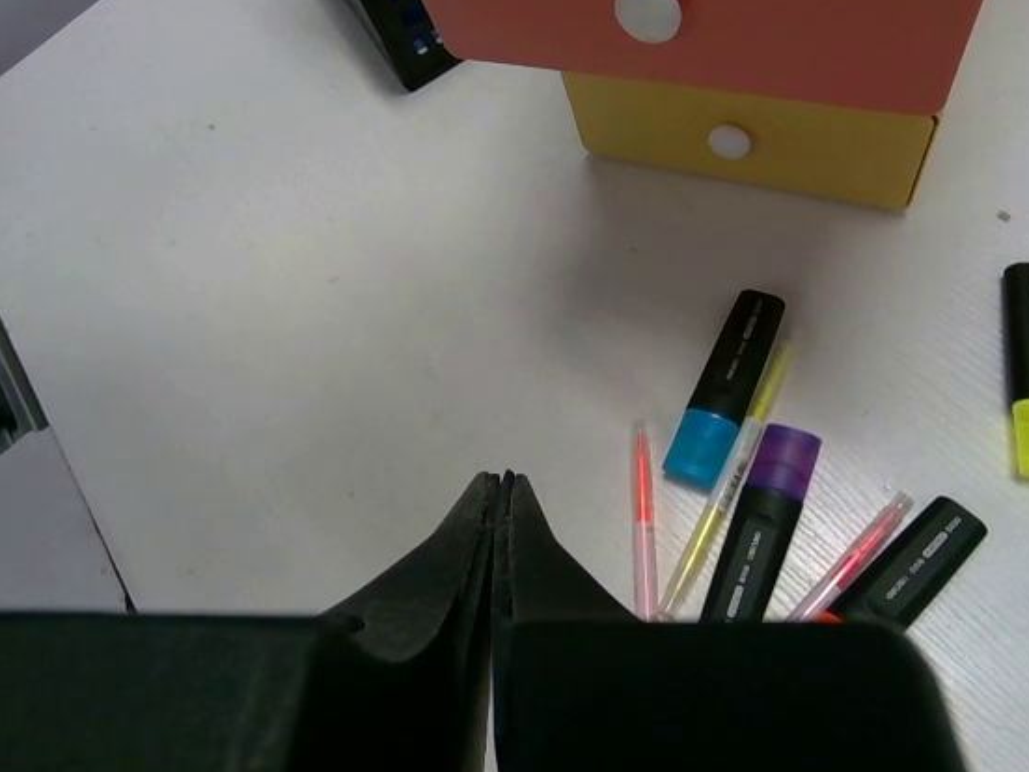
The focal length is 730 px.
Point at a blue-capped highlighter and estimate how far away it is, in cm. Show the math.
Pixel: (722, 398)
Endpoints: (701, 377), (751, 398)
Size in pixels = √((751 − 701)² + (398 − 377)²) = 54 px
True size ≈ 2.6 cm
Depth = focal length × true size / size in pixels = 730 × 2.6 / 54 = 35.1 cm
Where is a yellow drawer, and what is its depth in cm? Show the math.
Pixel: (808, 148)
Endpoints: (577, 122), (923, 163)
Size in pixels = √((923 − 577)² + (163 − 122)²) = 348 px
True size ≈ 18.4 cm
Depth = focal length × true size / size in pixels = 730 × 18.4 / 348 = 38.6 cm
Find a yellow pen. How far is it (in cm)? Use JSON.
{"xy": [726, 491], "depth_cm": 34.2}
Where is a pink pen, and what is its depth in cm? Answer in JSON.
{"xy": [642, 468], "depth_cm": 35.8}
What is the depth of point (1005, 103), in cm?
38.9
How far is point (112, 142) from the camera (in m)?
0.581
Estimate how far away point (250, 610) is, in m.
0.386
